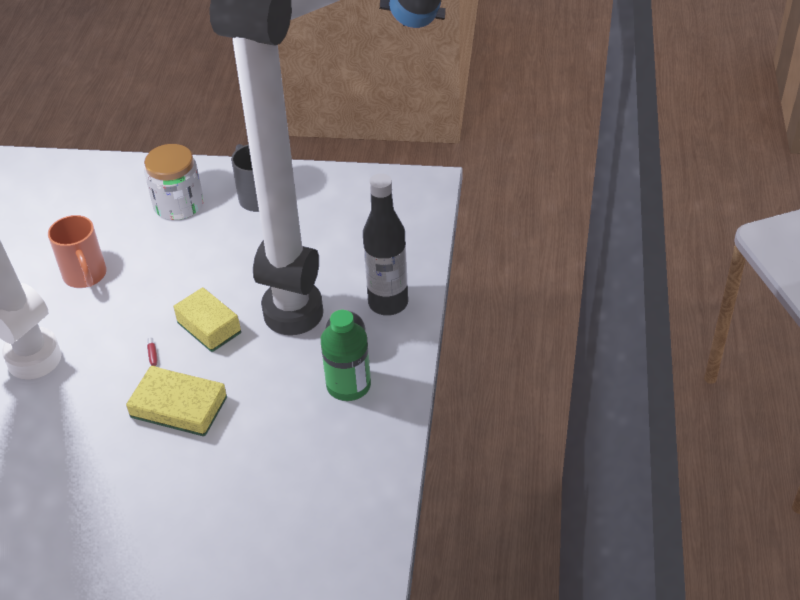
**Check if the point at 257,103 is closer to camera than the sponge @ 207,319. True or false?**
true

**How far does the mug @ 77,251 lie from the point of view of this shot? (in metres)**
Close to 1.71 m.

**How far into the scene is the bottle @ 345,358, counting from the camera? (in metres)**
About 1.53 m from the camera.

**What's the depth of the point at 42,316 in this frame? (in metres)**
Somewhere near 1.60 m.

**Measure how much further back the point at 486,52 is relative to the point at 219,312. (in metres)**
It's 2.01 m deeper.

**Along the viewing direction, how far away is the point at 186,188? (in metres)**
That's 1.83 m.

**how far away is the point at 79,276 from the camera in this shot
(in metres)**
1.75 m from the camera.

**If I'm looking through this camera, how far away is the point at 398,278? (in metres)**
Approximately 1.66 m.

